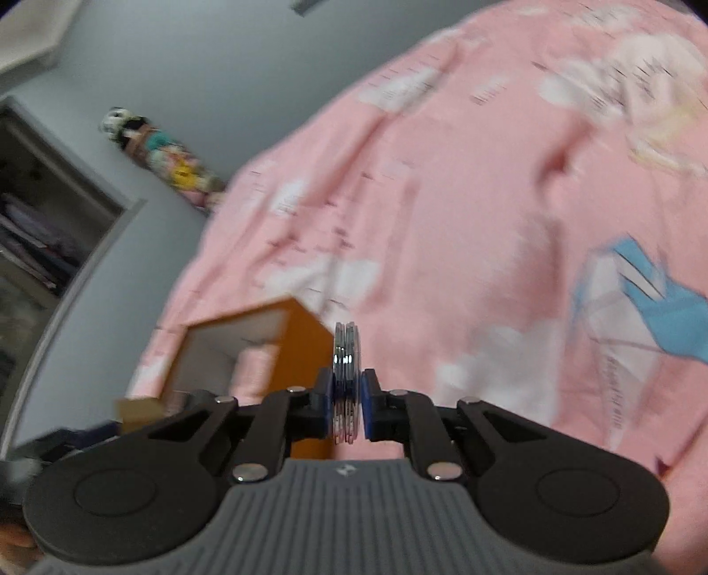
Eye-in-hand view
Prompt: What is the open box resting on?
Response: The open box is resting on a pink patterned cloth.

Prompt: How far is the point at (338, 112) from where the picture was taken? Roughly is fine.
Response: 730 mm

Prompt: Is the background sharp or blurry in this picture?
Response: Blurry and out of focus

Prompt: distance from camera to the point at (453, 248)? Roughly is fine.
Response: 292 mm

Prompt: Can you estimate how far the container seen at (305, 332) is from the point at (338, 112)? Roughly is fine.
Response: 630 mm

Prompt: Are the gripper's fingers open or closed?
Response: Closed

